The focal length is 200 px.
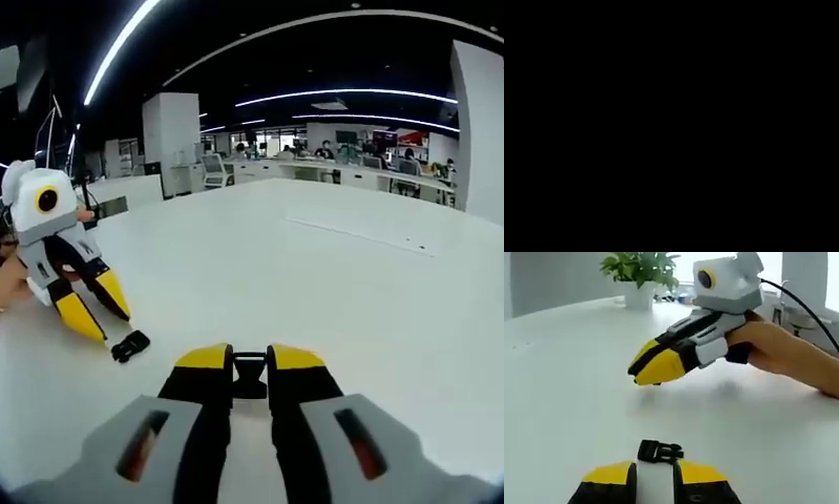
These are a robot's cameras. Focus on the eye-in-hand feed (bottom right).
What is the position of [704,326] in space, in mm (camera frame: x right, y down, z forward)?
(38, -57, 220)

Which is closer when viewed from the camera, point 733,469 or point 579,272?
point 733,469

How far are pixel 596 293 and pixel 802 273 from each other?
259.8cm

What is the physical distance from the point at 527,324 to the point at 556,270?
2542 millimetres

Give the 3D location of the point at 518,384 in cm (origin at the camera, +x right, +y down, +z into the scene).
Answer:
(-20.0, 1.1, 20.9)

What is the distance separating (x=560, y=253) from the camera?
7.201 feet

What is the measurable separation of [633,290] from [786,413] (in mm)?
804

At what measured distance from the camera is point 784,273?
1.757m

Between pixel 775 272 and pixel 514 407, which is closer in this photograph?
pixel 514 407

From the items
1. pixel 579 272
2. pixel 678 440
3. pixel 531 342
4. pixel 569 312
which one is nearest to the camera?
pixel 678 440

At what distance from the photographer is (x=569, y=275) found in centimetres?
232.0

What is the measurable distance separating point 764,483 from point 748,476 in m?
0.014

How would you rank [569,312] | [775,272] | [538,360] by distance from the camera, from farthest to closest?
[775,272], [569,312], [538,360]

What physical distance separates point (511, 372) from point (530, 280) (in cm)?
333.4

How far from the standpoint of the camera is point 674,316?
676 mm

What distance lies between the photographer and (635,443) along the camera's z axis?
0.152 meters

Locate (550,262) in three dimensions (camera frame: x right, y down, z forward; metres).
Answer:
(-1.784, -1.764, 2.263)

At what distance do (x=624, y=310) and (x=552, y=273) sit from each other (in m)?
2.552

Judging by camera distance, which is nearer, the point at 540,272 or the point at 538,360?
the point at 538,360

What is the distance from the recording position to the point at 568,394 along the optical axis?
205 mm

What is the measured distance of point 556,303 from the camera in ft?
8.320

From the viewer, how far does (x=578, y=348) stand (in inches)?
13.37

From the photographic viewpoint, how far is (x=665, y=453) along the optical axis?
0.461 ft
